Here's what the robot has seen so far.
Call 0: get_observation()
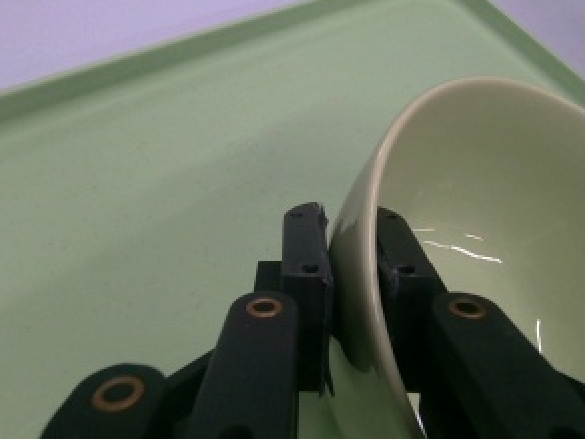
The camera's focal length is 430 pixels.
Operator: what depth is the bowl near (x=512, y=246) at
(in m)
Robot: About 0.144 m.
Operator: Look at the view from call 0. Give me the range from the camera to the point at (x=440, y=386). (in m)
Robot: The point at (x=440, y=386) sits about 0.066 m away.
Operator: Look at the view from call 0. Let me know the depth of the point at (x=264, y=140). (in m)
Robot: Estimated at 0.180 m.
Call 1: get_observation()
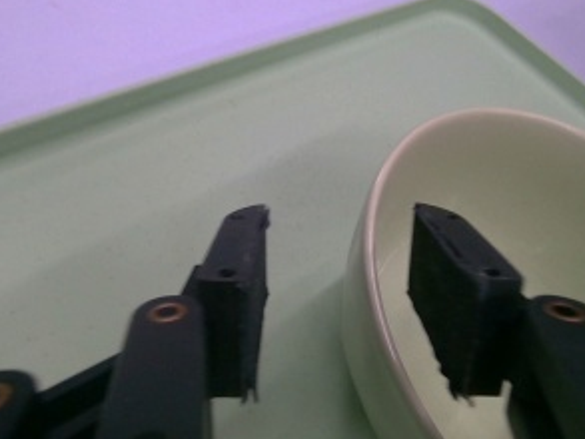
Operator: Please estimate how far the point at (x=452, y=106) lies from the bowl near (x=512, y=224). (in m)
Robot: Around 0.102 m, point to point.
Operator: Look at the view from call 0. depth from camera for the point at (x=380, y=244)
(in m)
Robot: Around 0.084 m.
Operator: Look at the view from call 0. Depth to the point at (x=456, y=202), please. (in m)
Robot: Its depth is about 0.142 m.
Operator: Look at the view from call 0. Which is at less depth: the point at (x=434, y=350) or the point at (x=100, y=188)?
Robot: The point at (x=434, y=350) is nearer.
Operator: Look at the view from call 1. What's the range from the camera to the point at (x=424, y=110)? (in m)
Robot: The point at (x=424, y=110) sits about 0.228 m away.
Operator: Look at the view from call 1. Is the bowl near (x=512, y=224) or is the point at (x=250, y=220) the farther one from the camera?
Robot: The bowl near (x=512, y=224) lies farther out.
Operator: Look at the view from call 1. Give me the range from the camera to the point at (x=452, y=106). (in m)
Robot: The camera is 0.236 m from the point at (x=452, y=106).
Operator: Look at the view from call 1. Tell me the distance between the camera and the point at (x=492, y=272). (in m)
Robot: 0.073 m from the camera.
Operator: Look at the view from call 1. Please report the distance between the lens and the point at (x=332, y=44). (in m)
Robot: It's roughly 0.233 m from the lens.
